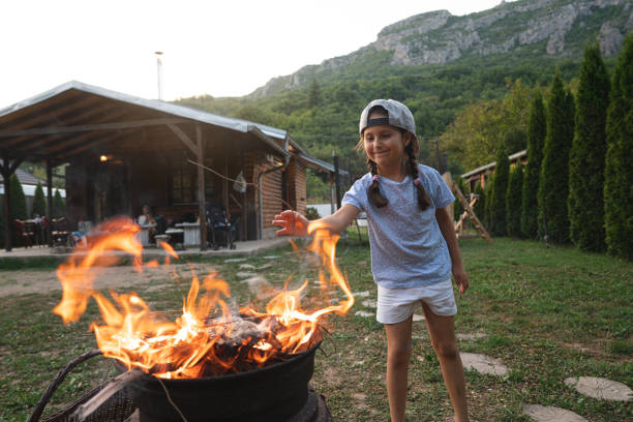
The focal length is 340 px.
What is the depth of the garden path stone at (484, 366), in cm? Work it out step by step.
Edges: (461, 359), (508, 370)
Real span ≈ 35.9 cm
Span in the image = √((508 - 461)² + (370 - 359)²) = 48 px
Depth = focal length × real span / span in the image = 340 × 35.9 / 48 = 254.3 cm
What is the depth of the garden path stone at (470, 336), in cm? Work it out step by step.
Edges: (456, 337), (487, 336)
Real span ≈ 26.8 cm
Span in the image = √((487 - 456)² + (337 - 336)²) = 31 px
Depth = focal length × real span / span in the image = 340 × 26.8 / 31 = 293.9 cm
